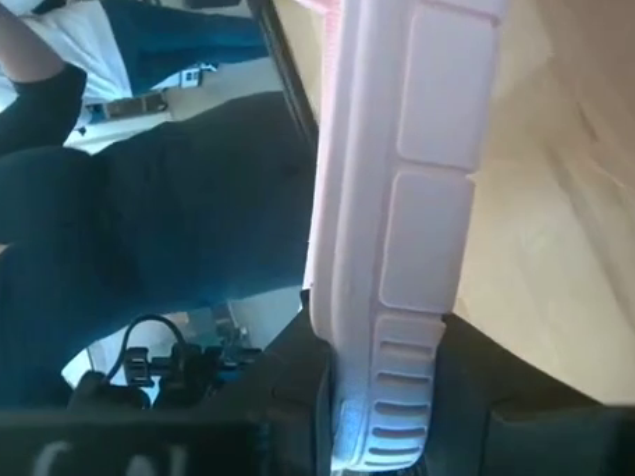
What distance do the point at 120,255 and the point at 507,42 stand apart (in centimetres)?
68.2

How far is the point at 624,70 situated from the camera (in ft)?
0.40

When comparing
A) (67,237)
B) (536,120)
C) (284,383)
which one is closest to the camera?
(284,383)

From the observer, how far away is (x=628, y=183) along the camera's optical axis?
0.13 metres

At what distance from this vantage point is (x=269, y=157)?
755 mm

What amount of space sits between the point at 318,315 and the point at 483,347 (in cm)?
3.0

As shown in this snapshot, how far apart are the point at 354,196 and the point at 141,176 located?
705mm

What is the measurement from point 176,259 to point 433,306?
700mm

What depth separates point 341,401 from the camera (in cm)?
8.5

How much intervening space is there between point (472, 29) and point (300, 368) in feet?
0.20

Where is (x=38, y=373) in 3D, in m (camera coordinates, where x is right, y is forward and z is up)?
(-0.419, 0.685, -0.204)

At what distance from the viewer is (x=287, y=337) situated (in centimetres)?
7.6

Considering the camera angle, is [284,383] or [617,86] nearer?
[284,383]

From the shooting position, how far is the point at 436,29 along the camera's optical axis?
2.83 inches

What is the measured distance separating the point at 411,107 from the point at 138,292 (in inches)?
29.24

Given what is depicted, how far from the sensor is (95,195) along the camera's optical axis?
27.59 inches

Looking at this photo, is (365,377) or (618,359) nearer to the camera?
(365,377)

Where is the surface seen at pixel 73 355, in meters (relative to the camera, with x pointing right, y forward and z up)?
(-0.390, 0.727, -0.188)

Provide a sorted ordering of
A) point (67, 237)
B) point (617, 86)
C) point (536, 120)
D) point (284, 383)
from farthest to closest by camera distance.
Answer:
1. point (67, 237)
2. point (536, 120)
3. point (617, 86)
4. point (284, 383)

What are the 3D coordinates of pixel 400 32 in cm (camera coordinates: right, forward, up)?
(1.4, 7.2, 3.3)

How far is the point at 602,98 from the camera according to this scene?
0.423 ft

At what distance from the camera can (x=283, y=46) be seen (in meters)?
0.35
